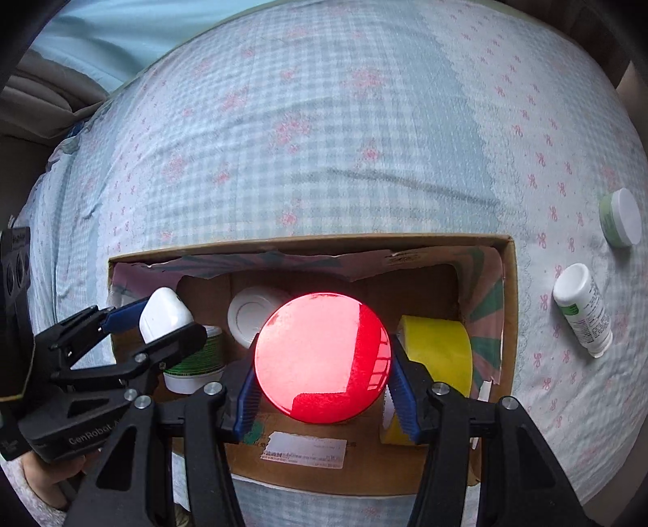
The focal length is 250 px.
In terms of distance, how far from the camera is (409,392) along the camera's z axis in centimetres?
7.1

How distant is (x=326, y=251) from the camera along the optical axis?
0.13m

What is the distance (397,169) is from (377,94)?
0.10 meters

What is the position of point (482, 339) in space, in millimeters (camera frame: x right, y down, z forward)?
(103, 40, 136)

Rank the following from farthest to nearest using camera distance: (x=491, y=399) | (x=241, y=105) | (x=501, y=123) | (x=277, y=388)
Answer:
(x=241, y=105) → (x=501, y=123) → (x=491, y=399) → (x=277, y=388)

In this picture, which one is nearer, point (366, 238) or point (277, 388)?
point (277, 388)

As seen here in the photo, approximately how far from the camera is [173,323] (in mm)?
137

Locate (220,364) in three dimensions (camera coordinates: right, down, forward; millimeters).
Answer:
(-98, 81, 210)

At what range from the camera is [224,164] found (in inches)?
9.70

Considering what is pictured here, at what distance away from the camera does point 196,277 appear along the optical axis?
0.24 meters

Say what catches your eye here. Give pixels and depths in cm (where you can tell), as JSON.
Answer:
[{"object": "white lid", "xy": [620, 219]}, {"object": "white bottle", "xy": [583, 310]}, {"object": "box", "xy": [308, 245], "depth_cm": 12.8}, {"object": "yellow tape roll", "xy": [438, 349], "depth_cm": 12.8}, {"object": "round red tin", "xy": [323, 359], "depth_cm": 7.9}]

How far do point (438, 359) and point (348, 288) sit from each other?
0.343 feet

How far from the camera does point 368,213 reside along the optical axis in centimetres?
21.3

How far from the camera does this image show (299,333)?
0.08 metres

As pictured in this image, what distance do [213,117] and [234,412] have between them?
33.8cm

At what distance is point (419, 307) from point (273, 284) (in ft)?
0.43

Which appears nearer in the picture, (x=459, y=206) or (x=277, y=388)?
(x=277, y=388)

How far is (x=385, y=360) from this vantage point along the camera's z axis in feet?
0.26
